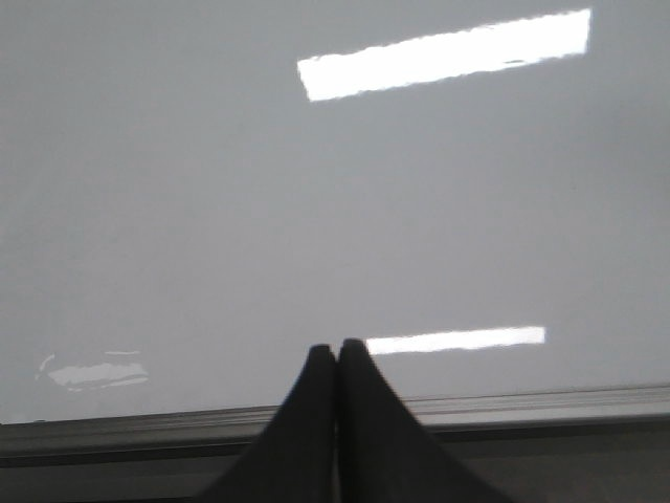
Input: What's the straight distance from the spot at pixel <419, 25> over to the blank board at pixel <314, 189>? In inches, please. Answer in JSON.
Output: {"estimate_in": 5.5}
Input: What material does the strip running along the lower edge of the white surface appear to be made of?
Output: Metal, possibly aluminium
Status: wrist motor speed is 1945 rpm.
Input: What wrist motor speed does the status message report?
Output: 1945 rpm
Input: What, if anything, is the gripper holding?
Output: Nothing
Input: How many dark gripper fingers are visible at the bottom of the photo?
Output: Two dark gripper fingers are visible.
Input: What's the distance to the blank board at pixel <314, 189> from the camera position? In inches, please. Answer in JSON.
Output: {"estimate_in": 14.1}
Input: Is the spot at pixel <419, 25> farther from the camera than the spot at pixel <504, 336>? Answer in JSON.
Output: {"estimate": true}
Input: Give an estimate of the distance between the spot at pixel <26, 417> and the spot at pixel <161, 477>. In inches, please. Answer in JSON.
Output: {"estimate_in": 4.0}
